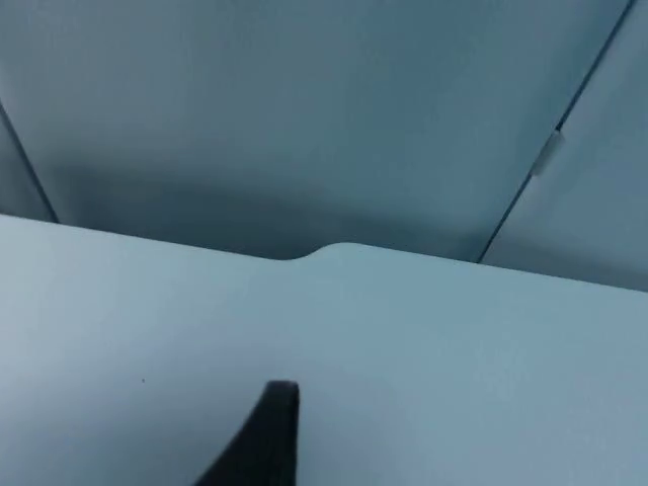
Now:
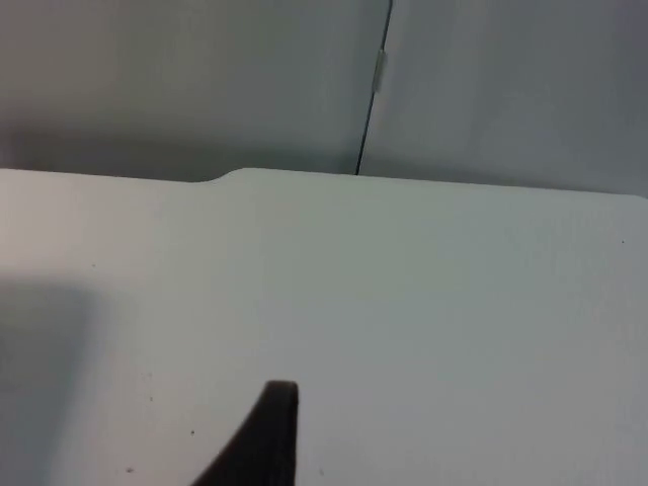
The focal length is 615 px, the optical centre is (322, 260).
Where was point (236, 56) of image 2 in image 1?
[350, 119]
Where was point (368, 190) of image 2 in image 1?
[498, 289]
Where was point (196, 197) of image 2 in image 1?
[278, 283]
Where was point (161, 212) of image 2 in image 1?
[233, 302]
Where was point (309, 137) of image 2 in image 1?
[430, 211]
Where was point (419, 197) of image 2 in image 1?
[567, 307]
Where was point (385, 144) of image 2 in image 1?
[530, 229]
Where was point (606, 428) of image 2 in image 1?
out of view
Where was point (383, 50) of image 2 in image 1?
[558, 130]
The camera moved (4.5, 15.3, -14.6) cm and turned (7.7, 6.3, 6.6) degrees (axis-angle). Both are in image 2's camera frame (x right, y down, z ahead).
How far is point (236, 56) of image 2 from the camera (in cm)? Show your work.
Match in image 1: (350, 119)
Lens distortion: small
Corrected for the turn = (350, 119) rotated by (-7.7, -6.3, -6.6) degrees = (271, 205)
Parallax in y = 205 - 56 = 149 px
Pixels from centre = 205 - 260 = -55 px
Depth = (focal length * move down - pixels from centre * move ahead) / parallax = (615 * 15.3 - (-55) * (-14.6)) / 149 = (9409.5 - 803) / 149 = 8606.5 / 149 = 57.8 cm
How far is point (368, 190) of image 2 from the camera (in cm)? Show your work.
Match in image 1: (498, 289)
Lens distortion: small
Corrected for the turn = (498, 289) rotated by (-7.7, -6.3, -6.6) degrees = (436, 354)
Parallax in y = 354 - 190 = 164 px
Pixels from centre = 354 - 260 = 94 px
Depth = (focal length * move down - pixels from centre * move ahead) / parallax = (615 * 15.3 - 94 * (-14.6)) / 164 = (9409.5 - (-1372.4)) / 164 = 10781.9 / 164 = 65.7 cm
